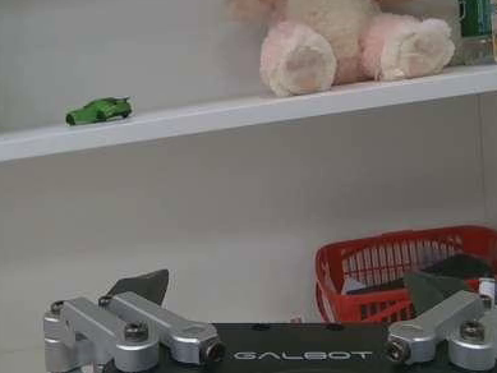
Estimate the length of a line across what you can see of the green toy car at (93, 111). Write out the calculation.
Actual size ≈ 7.5 cm
Edges: (67, 116), (130, 105)
Size in pixels = √((130 − 67)² + (116 − 105)²) = 64 px
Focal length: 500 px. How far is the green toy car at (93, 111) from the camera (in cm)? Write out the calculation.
Depth = focal length × actual size ÷ size in pixels = 500 × 7.5 ÷ 64 = 58.6 cm
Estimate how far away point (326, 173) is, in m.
0.719
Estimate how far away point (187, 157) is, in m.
0.719
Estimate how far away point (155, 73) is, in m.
0.698
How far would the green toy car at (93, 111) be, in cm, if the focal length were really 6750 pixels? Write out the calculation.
Depth = focal length × actual size ÷ size in pixels = 6750 × 7.5 ÷ 64 = 791.0 cm
